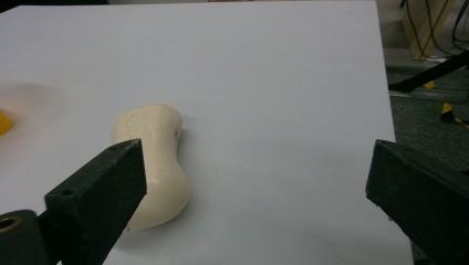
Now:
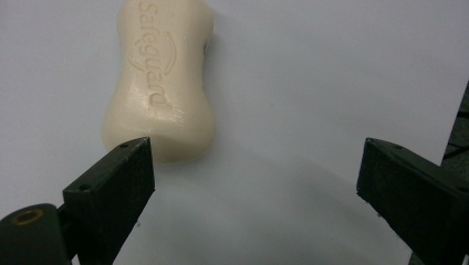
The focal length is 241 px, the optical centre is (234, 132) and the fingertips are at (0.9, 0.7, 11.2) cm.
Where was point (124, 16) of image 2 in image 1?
[114, 125]
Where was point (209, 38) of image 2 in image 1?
[180, 128]
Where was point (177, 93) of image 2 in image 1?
[153, 161]
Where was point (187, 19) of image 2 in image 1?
[159, 116]
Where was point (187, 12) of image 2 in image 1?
[159, 112]
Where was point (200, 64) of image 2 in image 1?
[173, 144]
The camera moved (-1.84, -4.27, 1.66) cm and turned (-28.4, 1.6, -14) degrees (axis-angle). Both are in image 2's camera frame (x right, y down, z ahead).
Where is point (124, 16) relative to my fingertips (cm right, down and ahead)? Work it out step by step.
In image 1: (114, 125)
Lens distortion: small
With the camera's turn undone = (114, 125) rotated by (28.4, -1.6, 14) degrees = (104, -47)
Shift in y = -47 - 16 = -63 px
Pixels from centre = -47 - 132 = -179 px
Depth = (focal length × move down - pixels from centre × move ahead) / shift = (241 × (-4.27) - (-179) × 1.66) / (-63) = (-1029.07 - (-297.14)) / (-63) = -731.93 / (-63) = 11.6 cm
Right of the camera = (x - centre x) × depth / focal length = (124 - 234) × 11.6 / 241 = -5.3 cm
Down from the camera = (y - centre y) × depth / focal length = (16 - 132) × 11.6 / 241 = -5.6 cm
From the fingertips = (right, down, depth) - fingertips = (-5.3, -5.6, 11.6) - (0.9, 0.7, 11.2) = (-6.2, -6.3, 0.4) cm
If I closed now, would that point be between the fingertips? no
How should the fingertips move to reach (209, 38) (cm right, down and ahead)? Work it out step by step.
In image 1: (180, 128)
Lens distortion: small
With the camera's turn undone = (180, 128) rotated by (28.4, -1.6, 14) degrees = (183, -20)
Shift in y = -20 - 38 = -58 px
Pixels from centre = -20 - 132 = -152 px
Depth = (focal length × move down - pixels from centre × move ahead) / shift = (241 × (-4.27) - (-152) × 1.66) / (-58) = (-1029.07 - (-252.32)) / (-58) = -776.75 / (-58) = 13.4 cm
Right of the camera = (x - centre x) × depth / focal length = (209 - 234) × 13.4 / 241 = -1.4 cm
Down from the camera = (y - centre y) × depth / focal length = (38 - 132) × 13.4 / 241 = -5.2 cm
From the fingertips = (right, down, depth) - fingertips = (-1.4, -5.2, 13.4) - (0.9, 0.7, 11.2) = (-2.3, -5.9, 2.2) cm
If I closed now, would that point be between the fingertips? no
